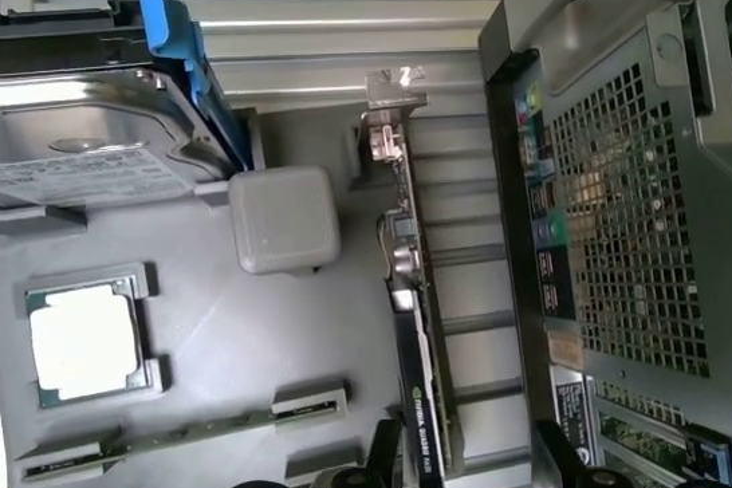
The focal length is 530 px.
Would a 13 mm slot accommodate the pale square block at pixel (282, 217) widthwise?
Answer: No.
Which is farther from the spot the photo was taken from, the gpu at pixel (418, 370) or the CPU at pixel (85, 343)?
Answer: The farther one is the CPU.
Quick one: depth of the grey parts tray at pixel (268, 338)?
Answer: About 276 mm.
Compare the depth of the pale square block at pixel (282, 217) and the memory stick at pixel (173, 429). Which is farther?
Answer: That would be the memory stick.
